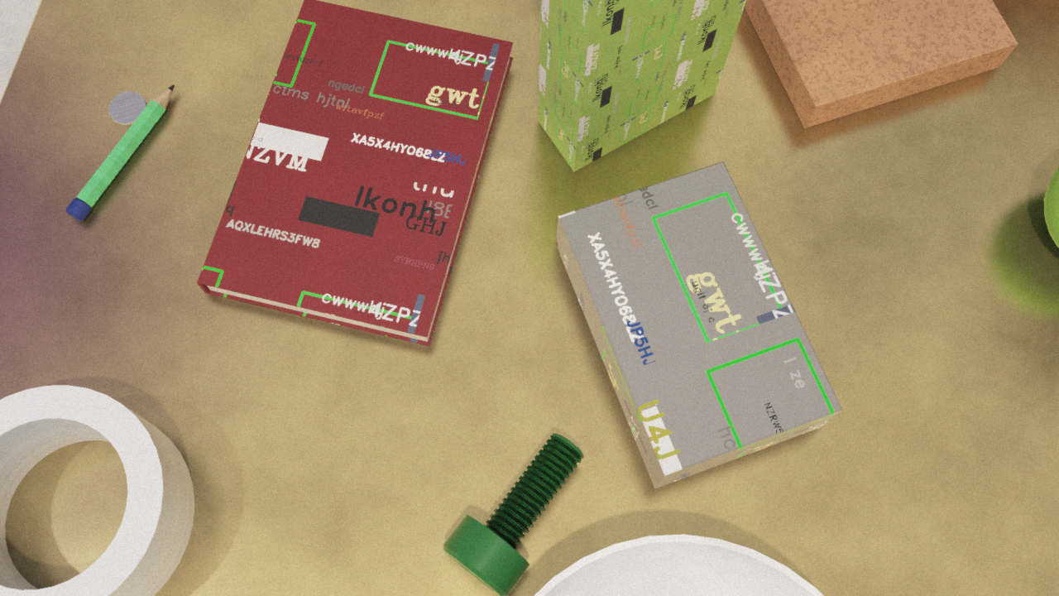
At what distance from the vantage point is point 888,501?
20.08 inches

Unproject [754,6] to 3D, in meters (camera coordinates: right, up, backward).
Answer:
(0.130, 0.168, -0.594)

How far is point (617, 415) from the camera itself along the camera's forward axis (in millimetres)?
524

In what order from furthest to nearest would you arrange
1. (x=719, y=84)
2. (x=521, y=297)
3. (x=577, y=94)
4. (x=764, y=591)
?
(x=719, y=84)
(x=521, y=297)
(x=577, y=94)
(x=764, y=591)

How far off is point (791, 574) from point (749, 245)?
16.3 centimetres

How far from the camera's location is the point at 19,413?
0.472 meters

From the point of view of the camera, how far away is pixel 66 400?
47.4 cm

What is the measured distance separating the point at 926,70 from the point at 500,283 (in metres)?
0.261

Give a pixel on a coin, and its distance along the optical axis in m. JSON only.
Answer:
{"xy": [126, 108], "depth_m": 0.579}

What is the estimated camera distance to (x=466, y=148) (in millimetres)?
556

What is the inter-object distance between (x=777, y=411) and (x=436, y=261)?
187 millimetres

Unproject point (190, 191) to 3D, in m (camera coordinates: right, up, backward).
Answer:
(-0.186, 0.058, -0.564)

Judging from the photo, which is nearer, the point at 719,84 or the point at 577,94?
the point at 577,94

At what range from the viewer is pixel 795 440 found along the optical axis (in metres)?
0.520

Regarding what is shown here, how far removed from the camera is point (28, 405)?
0.473 m

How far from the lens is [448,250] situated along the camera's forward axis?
53.6 cm

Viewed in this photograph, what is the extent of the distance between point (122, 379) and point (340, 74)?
0.200m

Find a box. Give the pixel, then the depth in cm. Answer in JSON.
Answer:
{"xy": [692, 324], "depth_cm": 50.0}

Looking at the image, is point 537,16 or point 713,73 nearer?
point 713,73
